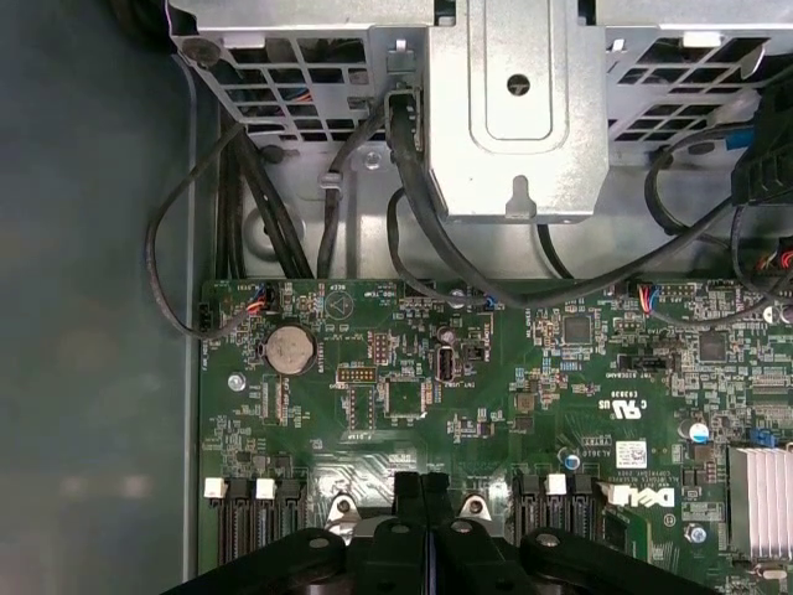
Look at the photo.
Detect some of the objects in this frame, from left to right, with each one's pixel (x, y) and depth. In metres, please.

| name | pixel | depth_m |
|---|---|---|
| black cable | [222, 246] | 0.227 |
| black cable | [234, 185] | 0.229 |
| black memory slot | [262, 512] | 0.203 |
| black cable | [279, 224] | 0.223 |
| black memory slot | [290, 493] | 0.194 |
| silver metal bracket | [328, 180] | 0.225 |
| green circuit board | [333, 388] | 0.211 |
| black cable | [374, 123] | 0.189 |
| silver metal bracket | [415, 93] | 0.152 |
| black cable | [416, 190] | 0.143 |
| black memory slot | [528, 506] | 0.203 |
| black cable | [543, 231] | 0.217 |
| black memory slot | [556, 517] | 0.201 |
| black cable | [656, 206] | 0.199 |
| black cable | [706, 324] | 0.207 |
| black cable | [736, 227] | 0.202 |
| silver heat sink | [761, 480] | 0.196 |

